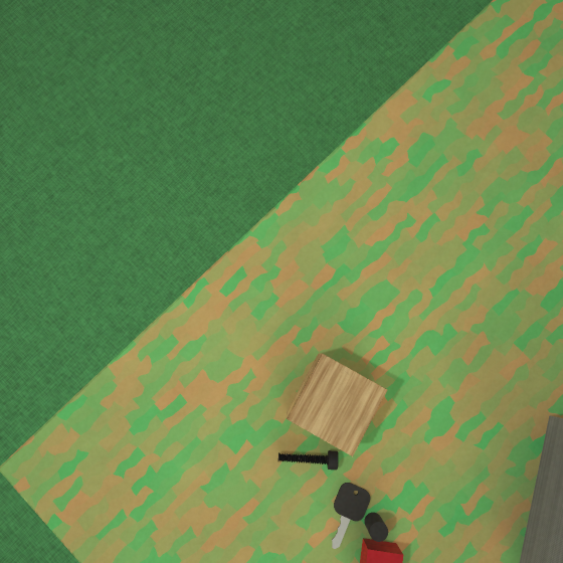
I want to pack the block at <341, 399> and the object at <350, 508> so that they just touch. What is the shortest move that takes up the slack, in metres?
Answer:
0.03
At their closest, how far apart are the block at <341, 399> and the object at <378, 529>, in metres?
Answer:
0.06
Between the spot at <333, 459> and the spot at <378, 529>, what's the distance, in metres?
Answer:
0.06
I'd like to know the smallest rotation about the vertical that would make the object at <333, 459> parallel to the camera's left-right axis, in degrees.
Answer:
3
